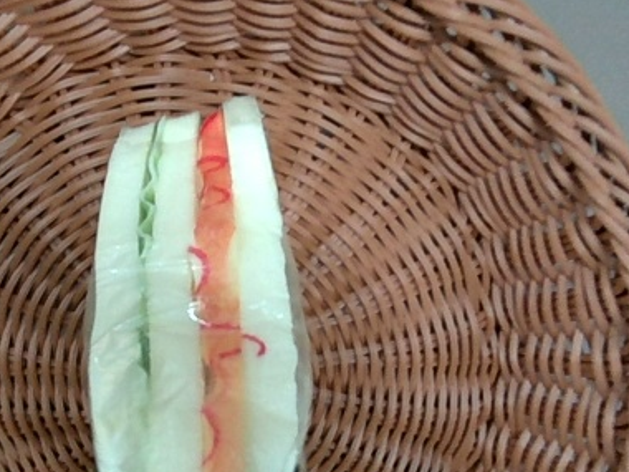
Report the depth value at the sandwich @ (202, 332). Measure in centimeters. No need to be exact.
15 cm
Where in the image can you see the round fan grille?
not in this picture
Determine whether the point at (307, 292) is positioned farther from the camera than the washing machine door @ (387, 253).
can't see any washing machine door
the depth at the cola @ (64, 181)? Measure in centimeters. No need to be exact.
cola not found
